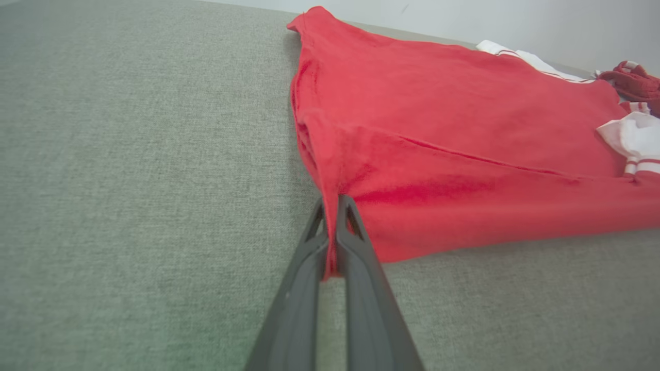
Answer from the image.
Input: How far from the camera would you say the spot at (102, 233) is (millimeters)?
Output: 112 millimeters
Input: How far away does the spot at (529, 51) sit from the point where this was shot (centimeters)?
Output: 62.4 centimeters
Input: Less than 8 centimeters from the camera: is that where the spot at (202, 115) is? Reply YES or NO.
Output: NO
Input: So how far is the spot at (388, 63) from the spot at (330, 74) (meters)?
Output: 0.073 meters
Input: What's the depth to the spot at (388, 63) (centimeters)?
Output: 24.6 centimeters
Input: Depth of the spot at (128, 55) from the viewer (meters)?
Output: 0.190 meters
